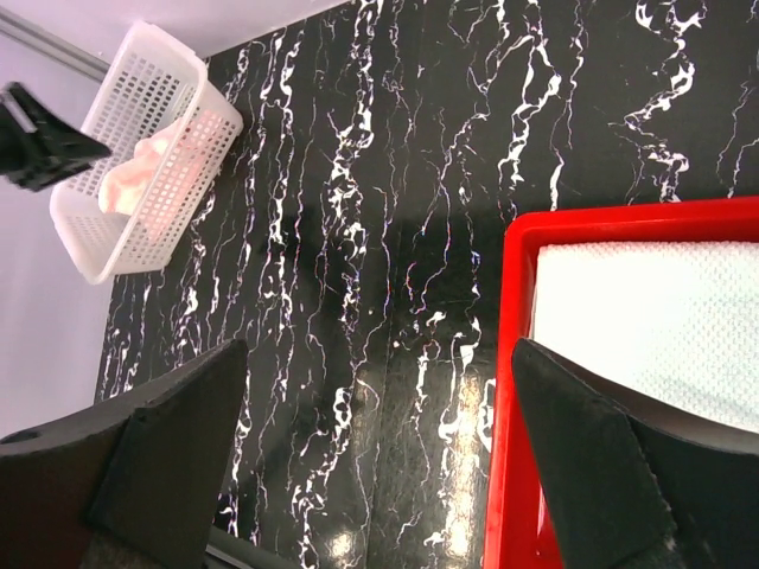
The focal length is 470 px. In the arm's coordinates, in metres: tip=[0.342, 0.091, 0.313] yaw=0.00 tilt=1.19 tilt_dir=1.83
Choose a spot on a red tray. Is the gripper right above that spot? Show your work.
Red tray: pixel (520, 539)
Spot straight below the gripper: (569, 382)
Gap right in the picture ≈ -0.037 m
Gap up in the picture ≈ -0.117 m
Picture right, in the arm's axes = (cos(yaw), sin(yaw)) = (cos(0.00), sin(0.00)) = (1.000, 0.000)
Picture up, in the arm's axes = (-sin(yaw), cos(yaw)) = (0.000, 1.000)
Move = gap right * picture right + gap up * picture up = -0.037 * (1.000, 0.000) + (-0.117) * (0.000, 1.000) = (-0.037, -0.117) m
Goal = tip + move = (0.342, 0.091) + (-0.037, -0.117) = (0.305, -0.026) m
Length of the move = sqrt((-0.037)^2 + (-0.117)^2) = 0.123 m
Lined up (within 0.02 m)? 0.123 >= 0.02, so no
